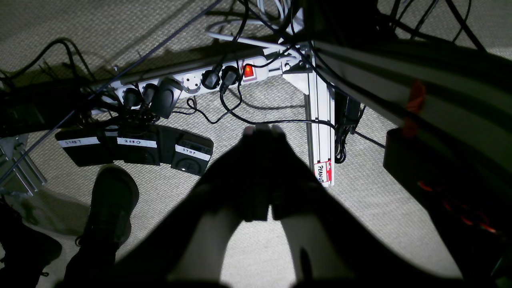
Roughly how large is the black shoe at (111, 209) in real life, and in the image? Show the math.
Real size ≈ 19.2 cm
Edge pixels: (100, 245), (124, 170)
Apparent size = √((124 - 100)² + (245 - 170)²) = 79 px
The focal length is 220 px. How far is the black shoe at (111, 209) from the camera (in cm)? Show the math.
Depth = focal length × real size / apparent size = 220 × 19.2 / 79 = 53.5 cm
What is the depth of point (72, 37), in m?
0.443
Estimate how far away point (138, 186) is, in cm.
60.1
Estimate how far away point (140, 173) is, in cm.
58.1
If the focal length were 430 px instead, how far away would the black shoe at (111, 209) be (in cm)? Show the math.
Depth = focal length × real size / apparent size = 430 × 19.2 / 79 = 104.5 cm
